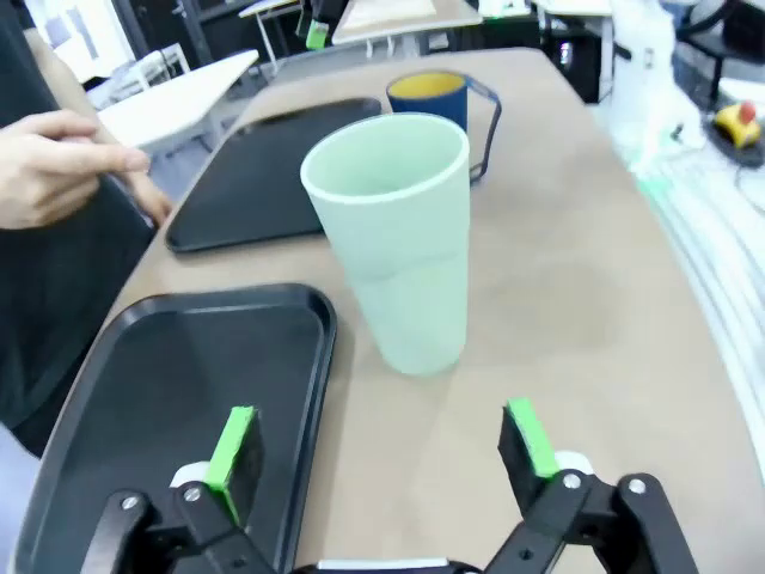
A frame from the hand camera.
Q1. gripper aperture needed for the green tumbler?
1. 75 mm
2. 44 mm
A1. 1. 75 mm

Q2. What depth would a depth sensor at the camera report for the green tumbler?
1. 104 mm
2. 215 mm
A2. 2. 215 mm

